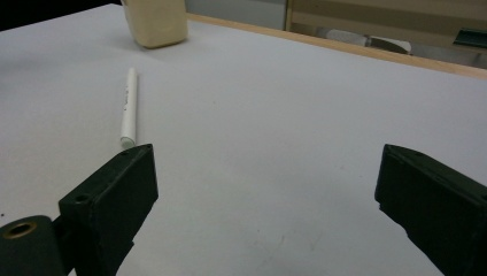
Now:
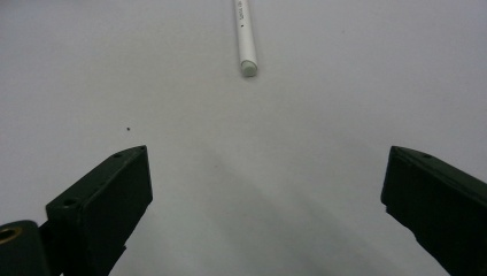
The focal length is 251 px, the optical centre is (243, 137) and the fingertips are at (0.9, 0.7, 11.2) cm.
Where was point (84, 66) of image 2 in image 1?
out of view
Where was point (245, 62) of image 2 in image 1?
[122, 139]
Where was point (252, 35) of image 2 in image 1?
[134, 116]
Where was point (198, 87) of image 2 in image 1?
[81, 166]
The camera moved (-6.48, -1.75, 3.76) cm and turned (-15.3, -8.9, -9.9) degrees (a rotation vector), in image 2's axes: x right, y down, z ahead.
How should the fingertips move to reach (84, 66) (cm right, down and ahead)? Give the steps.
Same point in image 1: out of view, so can't triangulate
Estimated depth ≈ 19.6 cm
Right of the camera ≈ -12.5 cm
Down from the camera ≈ -5.7 cm
Offset = (right, down, depth) - fingertips = (-12.5, -5.7, 19.6) - (0.9, 0.7, 11.2) = (-13.4, -6.4, 8.4) cm
Between the fingers? no
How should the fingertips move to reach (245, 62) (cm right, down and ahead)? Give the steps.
Same point in image 1: (122, 139)
Lens distortion: small
With the camera's turn undone = (122, 139) rotated by (15.3, 8.9, 9.9) degrees = (170, 55)
Parallax in x = 170 - 245 = -75 px
Pixels from centre = 170 - 243 = -73 px
Depth = (focal length * move right - pixels from centre * move ahead) / parallax = (251 * (-6.48) - (-73) * 3.76) / (-75) = (-1626.48 - (-274.48)) / (-75) = -1352 / (-75) = 18.0 cm
Right of the camera = (x - centre x) * depth / focal length = (245 - 243) * 18.0 / 251 = 0.1 cm
Down from the camera = (y - centre y) * depth / focal length = (62 - 137) * 18.0 / 251 = -5.4 cm
Offset = (right, down, depth) - fingertips = (0.1, -5.4, 18.0) - (0.9, 0.7, 11.2) = (-0.8, -6.1, 6.8) cm
Between the fingers? no
